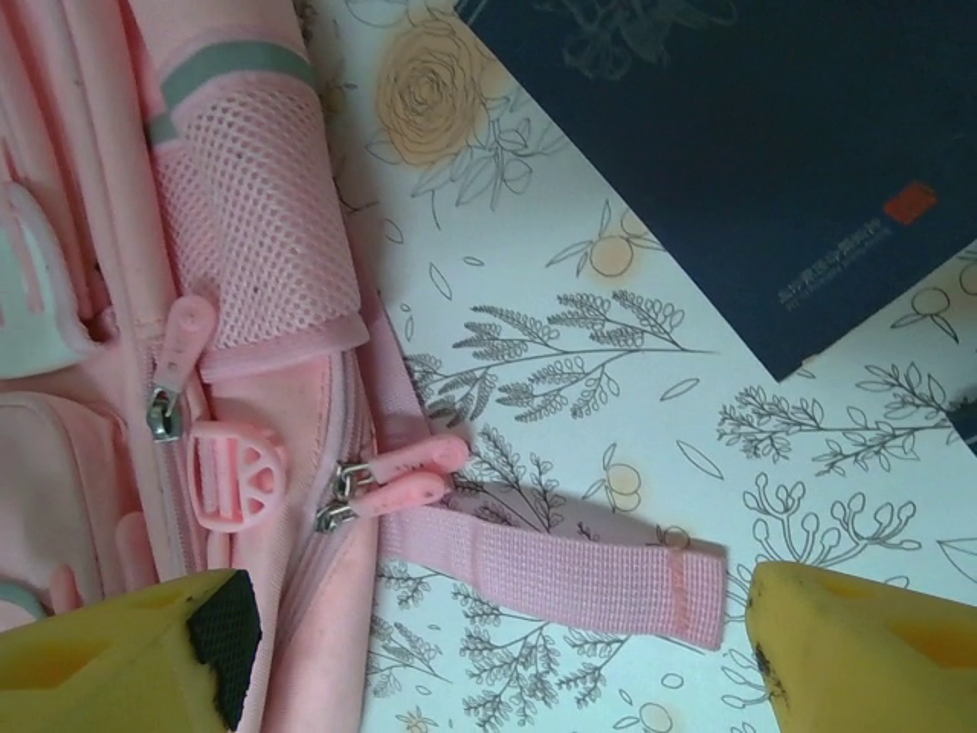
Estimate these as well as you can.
Input: Which way would a fan aimed from the pink strap located at (550, 573) at the navy book located at (733, 153) push the air, right or left as seen by the camera?
1: right
2: left
Output: 1
Input: Would pushing the pink strap located at (550, 573) to the left, as seen from the camera, move it toward the navy book located at (733, 153)?
1: yes
2: no
Output: 2
